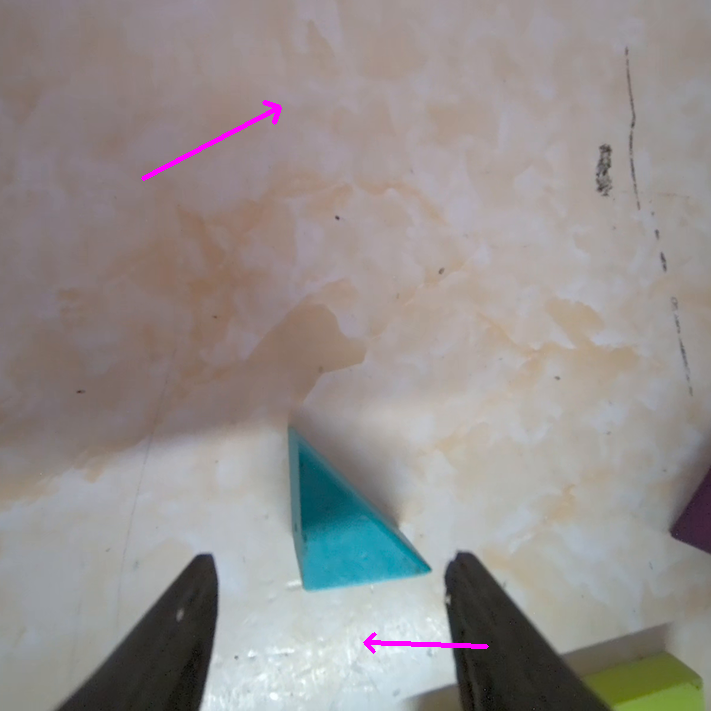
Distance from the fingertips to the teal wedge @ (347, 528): one inch.
